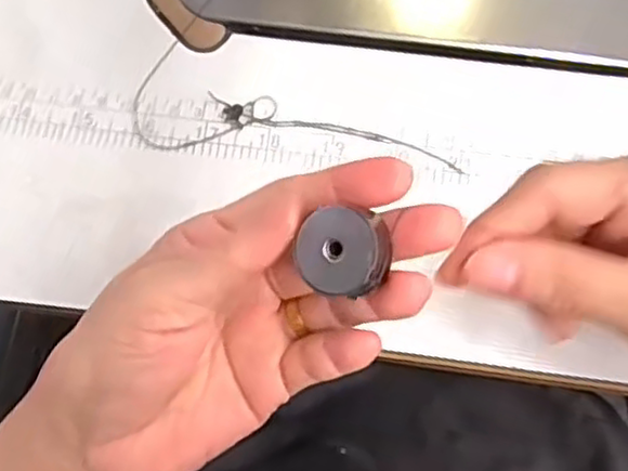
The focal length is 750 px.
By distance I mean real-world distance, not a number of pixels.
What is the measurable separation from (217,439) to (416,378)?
21.7 cm

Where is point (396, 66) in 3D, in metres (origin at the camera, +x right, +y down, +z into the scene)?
(0.034, -0.070, 0.306)

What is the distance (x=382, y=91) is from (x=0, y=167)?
0.157 metres

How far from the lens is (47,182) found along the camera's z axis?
0.953 ft

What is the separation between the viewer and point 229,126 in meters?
0.296

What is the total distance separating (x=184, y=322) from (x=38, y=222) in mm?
101

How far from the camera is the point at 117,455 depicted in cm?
23.2

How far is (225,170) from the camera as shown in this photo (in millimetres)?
292

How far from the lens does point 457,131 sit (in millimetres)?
298

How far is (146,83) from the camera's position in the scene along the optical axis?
29.8 centimetres

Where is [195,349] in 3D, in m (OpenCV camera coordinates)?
(-0.036, 0.035, 0.230)

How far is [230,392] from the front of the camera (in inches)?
9.61

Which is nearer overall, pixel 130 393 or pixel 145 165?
pixel 130 393

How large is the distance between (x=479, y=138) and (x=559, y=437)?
8.45 inches

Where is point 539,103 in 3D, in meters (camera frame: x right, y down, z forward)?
(0.092, -0.054, 0.306)

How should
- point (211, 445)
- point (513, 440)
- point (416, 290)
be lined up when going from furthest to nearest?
1. point (513, 440)
2. point (211, 445)
3. point (416, 290)

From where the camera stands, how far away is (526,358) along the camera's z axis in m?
0.284

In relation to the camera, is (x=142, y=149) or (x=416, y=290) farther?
(x=142, y=149)

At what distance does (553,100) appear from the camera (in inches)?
12.09

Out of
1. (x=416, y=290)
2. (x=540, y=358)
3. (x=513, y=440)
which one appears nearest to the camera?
(x=416, y=290)

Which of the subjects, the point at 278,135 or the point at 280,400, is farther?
the point at 278,135

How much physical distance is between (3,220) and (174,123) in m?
0.077

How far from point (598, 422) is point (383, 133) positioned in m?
0.231
